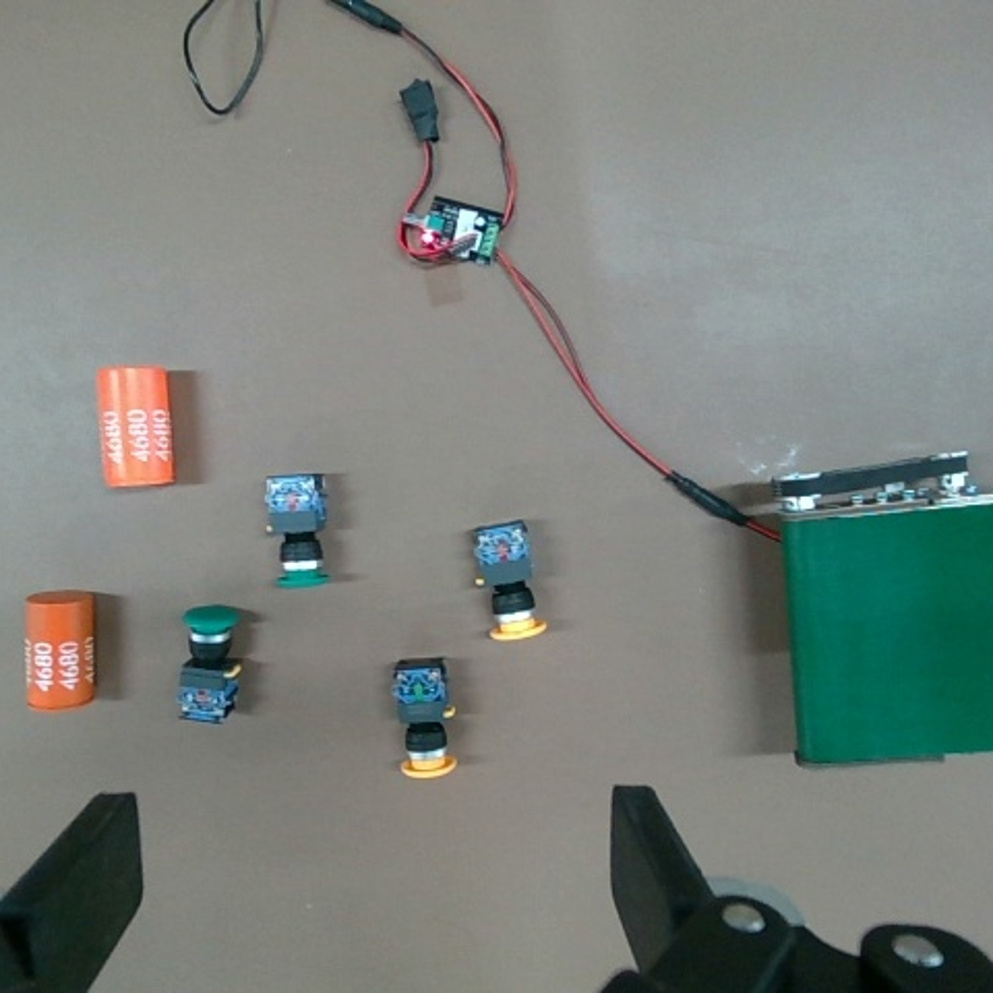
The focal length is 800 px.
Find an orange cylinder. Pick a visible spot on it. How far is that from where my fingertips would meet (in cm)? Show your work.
Where the fingertips would meet: pixel (380, 808), depth ≈ 16.4 cm
Orange cylinder: pixel (58, 615), depth ≈ 56.5 cm
Forward = object depth - fingertip depth = 56.5 - 16.4 = 40.1 cm
Right of the fingertips ≈ -25.3 cm
Down from the fingertips ≈ 1.5 cm
Total distance = √(forward² + right² + down²) = √(40.1² + (-25.3)² + 1.5²) = 47.4 cm
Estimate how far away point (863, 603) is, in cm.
47.1
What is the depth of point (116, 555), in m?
0.595
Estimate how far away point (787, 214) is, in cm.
51.5
